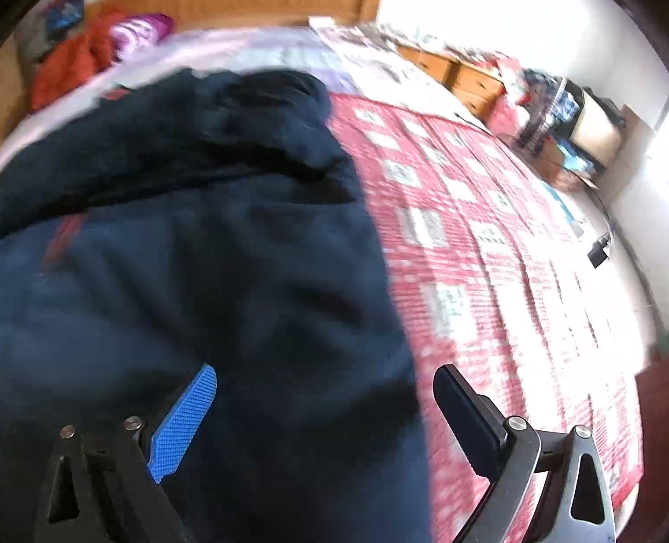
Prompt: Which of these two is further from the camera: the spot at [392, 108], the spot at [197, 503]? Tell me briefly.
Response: The spot at [392, 108], by depth.

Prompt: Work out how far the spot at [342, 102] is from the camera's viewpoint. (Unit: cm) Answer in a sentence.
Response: I'd say 39.6 cm.

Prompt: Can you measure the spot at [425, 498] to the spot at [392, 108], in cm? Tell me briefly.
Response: Around 52.8 cm, point to point.

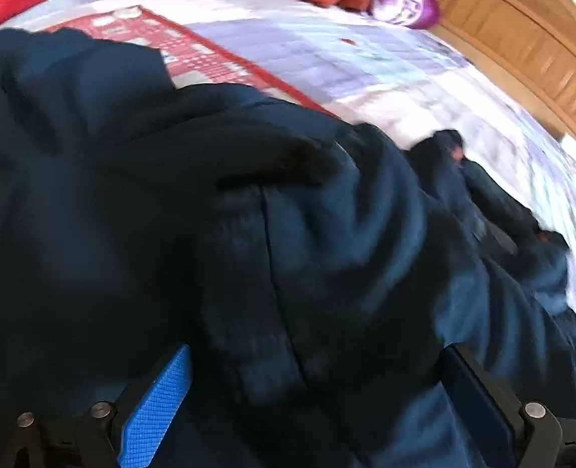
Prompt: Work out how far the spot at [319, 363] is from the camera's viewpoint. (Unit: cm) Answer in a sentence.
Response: I'd say 9.9 cm.

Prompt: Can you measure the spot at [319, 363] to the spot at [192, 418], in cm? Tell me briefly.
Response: Around 5.2 cm, point to point.

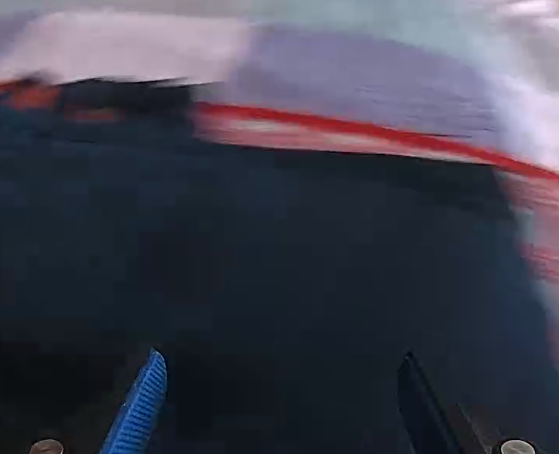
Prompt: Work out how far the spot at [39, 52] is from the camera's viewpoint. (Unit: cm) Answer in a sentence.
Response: I'd say 52.7 cm.

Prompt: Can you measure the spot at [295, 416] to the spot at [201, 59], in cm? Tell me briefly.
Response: Around 41.7 cm, point to point.

